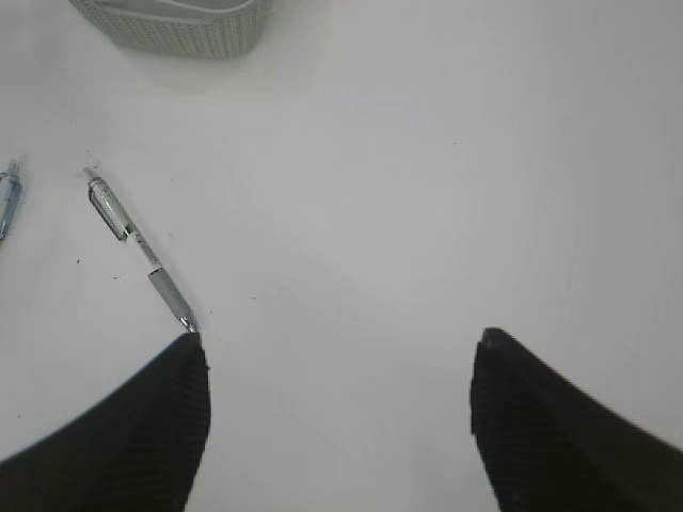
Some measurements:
Prompt: What's the spacing between the jaw tips and the blue-grey pen at pixel [11, 187], in m? Roughly is fine.
Response: 0.37

Prompt: How far is it from the fingertips to the grey pen at pixel [100, 194], in m? Roughly is fine.
Response: 0.33

